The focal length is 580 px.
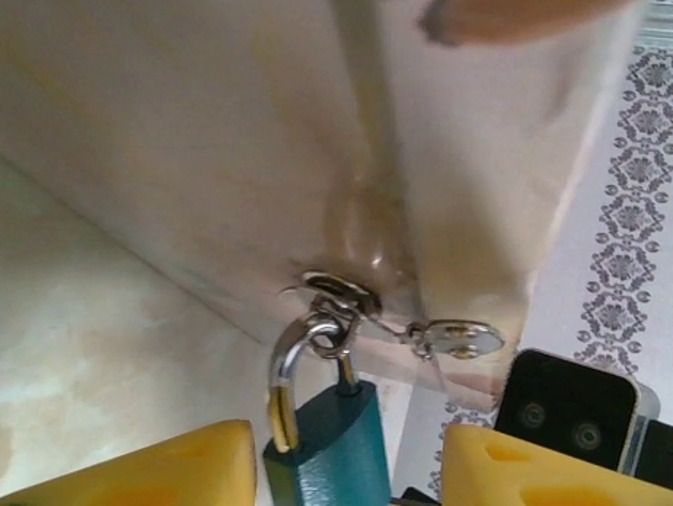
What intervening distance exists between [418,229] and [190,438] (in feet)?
0.148

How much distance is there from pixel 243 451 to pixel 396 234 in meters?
0.039

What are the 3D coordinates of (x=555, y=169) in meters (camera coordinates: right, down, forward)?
(0.021, -0.008, 0.055)

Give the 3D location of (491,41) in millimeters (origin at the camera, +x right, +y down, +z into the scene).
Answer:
(12, -16, 43)

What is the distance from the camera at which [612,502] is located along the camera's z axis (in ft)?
0.221

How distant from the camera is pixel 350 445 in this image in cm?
9.7

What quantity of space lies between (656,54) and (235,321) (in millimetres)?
714

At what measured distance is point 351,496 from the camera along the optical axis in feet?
0.322

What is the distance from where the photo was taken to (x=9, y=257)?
0.325ft

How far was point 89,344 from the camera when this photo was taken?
123 mm

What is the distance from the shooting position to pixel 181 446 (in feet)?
0.266

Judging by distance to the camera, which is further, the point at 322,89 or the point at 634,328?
the point at 634,328

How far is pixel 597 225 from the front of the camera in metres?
0.684

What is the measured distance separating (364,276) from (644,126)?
71.5 centimetres

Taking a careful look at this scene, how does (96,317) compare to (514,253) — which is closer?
(514,253)

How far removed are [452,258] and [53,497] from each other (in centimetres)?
5.6

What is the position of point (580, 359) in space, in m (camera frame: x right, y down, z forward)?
(0.287, 0.125, 0.669)

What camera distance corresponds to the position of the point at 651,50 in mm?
690

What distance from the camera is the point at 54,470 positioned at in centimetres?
12.0

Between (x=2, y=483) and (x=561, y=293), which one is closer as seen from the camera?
(x=2, y=483)

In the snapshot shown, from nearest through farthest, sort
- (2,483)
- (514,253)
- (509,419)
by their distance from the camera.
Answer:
(514,253) < (2,483) < (509,419)

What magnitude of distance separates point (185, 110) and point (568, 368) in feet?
0.527

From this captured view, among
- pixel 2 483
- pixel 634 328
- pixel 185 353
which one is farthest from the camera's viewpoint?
pixel 634 328
